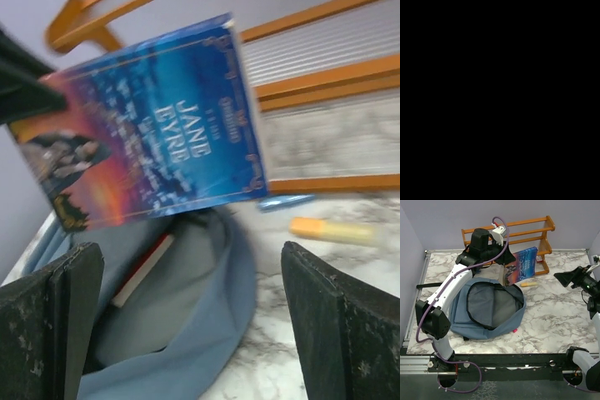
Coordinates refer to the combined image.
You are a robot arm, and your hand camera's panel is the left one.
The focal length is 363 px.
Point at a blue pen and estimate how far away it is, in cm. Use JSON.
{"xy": [282, 201], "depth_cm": 50.6}
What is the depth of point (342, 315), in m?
0.081
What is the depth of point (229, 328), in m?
0.403
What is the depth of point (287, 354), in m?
0.403
